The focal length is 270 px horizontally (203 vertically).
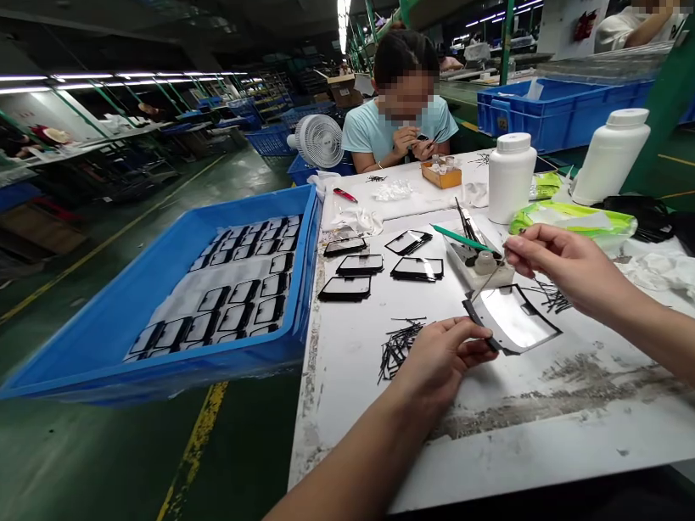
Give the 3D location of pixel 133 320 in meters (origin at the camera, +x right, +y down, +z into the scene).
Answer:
(-0.472, 0.177, 0.737)

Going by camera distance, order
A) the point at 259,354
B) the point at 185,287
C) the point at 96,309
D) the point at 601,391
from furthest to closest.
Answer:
1. the point at 185,287
2. the point at 96,309
3. the point at 259,354
4. the point at 601,391

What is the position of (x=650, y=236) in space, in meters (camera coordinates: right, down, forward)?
(0.451, -0.047, 0.320)

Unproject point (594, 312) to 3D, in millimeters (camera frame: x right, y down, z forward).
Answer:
(196, 56, 184)

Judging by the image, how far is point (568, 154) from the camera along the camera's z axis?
0.612 meters

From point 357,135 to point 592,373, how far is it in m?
0.999

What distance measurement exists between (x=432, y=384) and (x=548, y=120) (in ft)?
2.662

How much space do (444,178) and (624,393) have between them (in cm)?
58.0

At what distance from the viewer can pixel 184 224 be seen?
3.072 ft

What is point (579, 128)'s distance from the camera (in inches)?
22.52

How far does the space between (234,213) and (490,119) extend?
0.977 meters

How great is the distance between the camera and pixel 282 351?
46.7 centimetres

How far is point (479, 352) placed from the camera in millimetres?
248

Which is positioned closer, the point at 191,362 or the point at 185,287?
the point at 191,362

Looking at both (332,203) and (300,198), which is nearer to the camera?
(332,203)

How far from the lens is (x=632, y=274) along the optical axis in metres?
0.288

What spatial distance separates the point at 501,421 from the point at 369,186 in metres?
0.664

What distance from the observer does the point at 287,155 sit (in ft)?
11.604

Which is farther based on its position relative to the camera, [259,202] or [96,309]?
[259,202]

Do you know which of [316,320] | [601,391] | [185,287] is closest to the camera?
[601,391]

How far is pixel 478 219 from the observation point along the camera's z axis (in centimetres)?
49.0

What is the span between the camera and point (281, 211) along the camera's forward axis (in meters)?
0.994

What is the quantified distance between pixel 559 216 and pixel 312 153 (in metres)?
1.180
